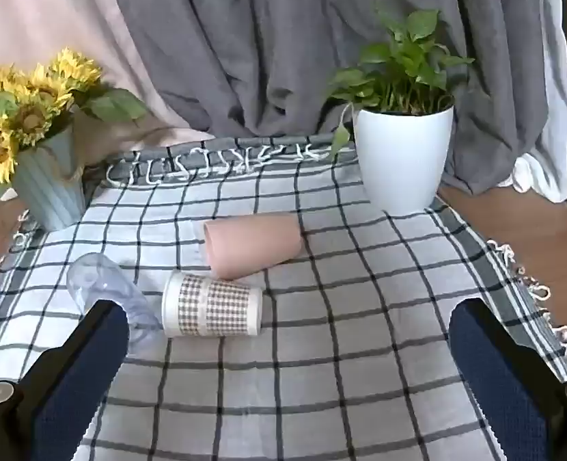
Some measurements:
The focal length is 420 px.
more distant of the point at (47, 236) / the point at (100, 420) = The point at (47, 236).
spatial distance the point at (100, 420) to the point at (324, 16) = 61.7 cm.
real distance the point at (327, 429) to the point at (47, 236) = 54.2 cm.
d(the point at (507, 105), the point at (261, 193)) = 40.3 cm.
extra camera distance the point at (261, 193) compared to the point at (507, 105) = 15.5 cm.
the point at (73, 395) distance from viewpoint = 7.9 cm.
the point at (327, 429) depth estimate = 34.3 cm.
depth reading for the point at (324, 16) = 58.5 cm.
